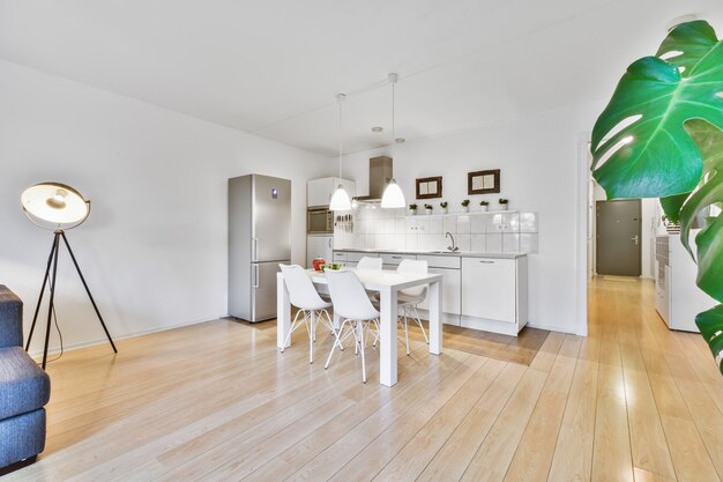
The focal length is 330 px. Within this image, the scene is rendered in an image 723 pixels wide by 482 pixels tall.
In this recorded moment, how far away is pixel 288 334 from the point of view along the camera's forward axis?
328cm

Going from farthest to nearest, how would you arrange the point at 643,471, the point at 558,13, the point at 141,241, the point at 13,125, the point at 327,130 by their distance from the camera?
the point at 327,130 > the point at 141,241 > the point at 13,125 > the point at 558,13 > the point at 643,471

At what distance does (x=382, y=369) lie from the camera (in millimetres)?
2490

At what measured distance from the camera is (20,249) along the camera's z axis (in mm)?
2932

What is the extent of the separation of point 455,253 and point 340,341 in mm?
1822

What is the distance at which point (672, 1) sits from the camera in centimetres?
206

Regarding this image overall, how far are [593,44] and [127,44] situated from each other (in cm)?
356

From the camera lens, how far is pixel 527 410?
2107 mm

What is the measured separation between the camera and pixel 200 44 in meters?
2.57

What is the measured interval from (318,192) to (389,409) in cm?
392

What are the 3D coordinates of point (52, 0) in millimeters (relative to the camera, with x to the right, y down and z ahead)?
(-1942, -1510, 2098)

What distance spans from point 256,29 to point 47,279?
288 cm

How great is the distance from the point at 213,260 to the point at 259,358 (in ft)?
6.16

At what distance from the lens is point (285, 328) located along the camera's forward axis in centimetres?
329

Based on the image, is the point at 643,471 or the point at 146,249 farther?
the point at 146,249

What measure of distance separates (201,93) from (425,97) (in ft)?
7.67

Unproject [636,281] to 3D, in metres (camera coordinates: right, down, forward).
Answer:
(6.17, 0.91, 7.48)

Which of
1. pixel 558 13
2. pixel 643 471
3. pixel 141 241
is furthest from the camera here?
pixel 141 241

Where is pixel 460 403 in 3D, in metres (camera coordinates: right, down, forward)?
(0.65, 1.07, 2.20)

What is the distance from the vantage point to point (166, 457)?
167 centimetres

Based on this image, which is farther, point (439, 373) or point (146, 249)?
point (146, 249)

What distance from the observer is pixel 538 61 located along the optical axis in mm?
2803

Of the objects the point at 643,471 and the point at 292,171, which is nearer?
the point at 643,471
